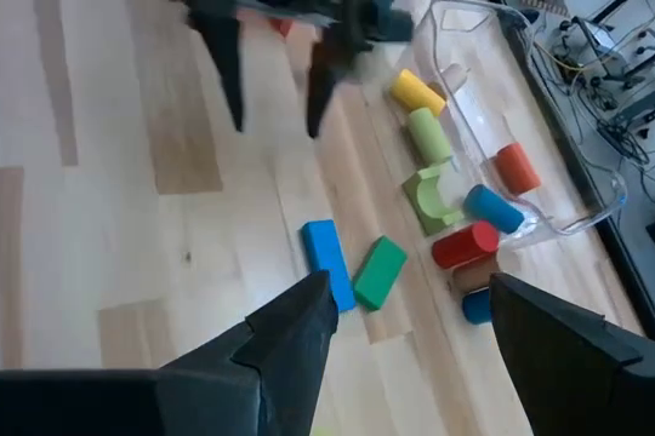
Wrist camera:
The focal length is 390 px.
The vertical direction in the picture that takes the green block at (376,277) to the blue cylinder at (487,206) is up.
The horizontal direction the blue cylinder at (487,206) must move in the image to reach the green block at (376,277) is left.
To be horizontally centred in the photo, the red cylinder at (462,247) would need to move left.
